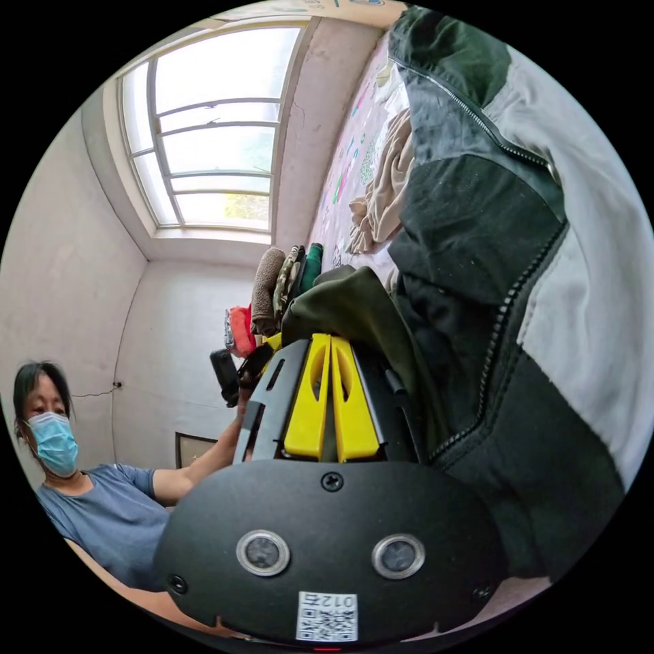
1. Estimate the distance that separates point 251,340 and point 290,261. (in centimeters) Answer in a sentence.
I'd say 66.3 cm.
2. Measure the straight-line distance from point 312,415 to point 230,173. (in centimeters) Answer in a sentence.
It comes to 254.0 cm.
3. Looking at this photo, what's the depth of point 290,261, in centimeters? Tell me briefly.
Looks like 69.0 cm.
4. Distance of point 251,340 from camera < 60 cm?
nope
